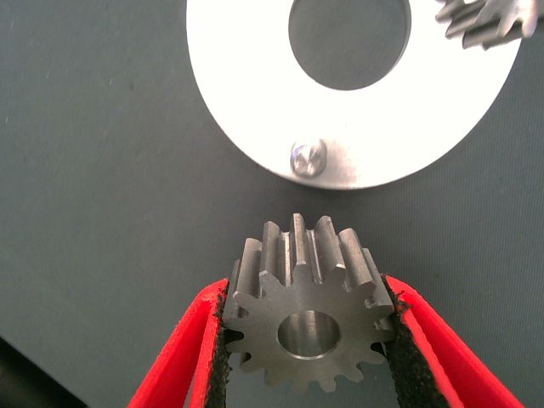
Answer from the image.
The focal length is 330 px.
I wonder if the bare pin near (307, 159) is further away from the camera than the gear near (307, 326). yes
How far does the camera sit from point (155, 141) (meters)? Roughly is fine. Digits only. 0.16
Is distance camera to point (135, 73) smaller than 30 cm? yes
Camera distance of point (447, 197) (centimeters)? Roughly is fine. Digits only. 16
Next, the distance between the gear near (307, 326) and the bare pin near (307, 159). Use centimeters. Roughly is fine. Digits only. 8
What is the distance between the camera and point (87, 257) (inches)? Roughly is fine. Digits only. 7
